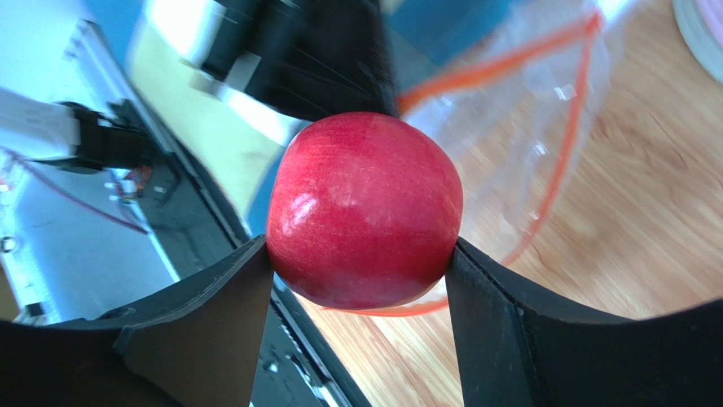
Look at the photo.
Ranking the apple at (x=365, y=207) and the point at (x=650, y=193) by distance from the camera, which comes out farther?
The point at (x=650, y=193) sits farther back.
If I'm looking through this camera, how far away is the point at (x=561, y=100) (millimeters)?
The point at (x=561, y=100) sits about 323 millimeters away.
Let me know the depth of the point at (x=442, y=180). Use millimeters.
The depth is 125 millimeters.
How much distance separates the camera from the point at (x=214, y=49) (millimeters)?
Its depth is about 142 millimeters.
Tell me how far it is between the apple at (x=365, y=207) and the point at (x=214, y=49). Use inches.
~3.5 inches
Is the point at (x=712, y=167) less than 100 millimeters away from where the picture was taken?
no
